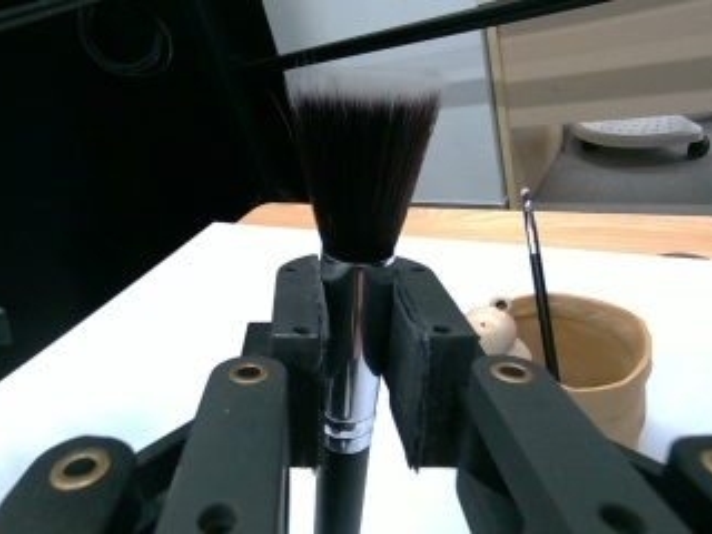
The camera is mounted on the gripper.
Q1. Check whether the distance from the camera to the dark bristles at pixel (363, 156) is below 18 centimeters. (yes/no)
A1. Yes

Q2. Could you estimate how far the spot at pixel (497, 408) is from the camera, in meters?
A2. 0.065 meters

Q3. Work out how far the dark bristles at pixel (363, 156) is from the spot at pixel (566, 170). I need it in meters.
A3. 1.949 meters

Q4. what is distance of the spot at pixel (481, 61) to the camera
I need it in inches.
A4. 54.9 inches

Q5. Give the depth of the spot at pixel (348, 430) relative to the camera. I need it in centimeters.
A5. 10.7 centimeters

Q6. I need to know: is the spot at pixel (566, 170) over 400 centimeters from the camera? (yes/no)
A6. No

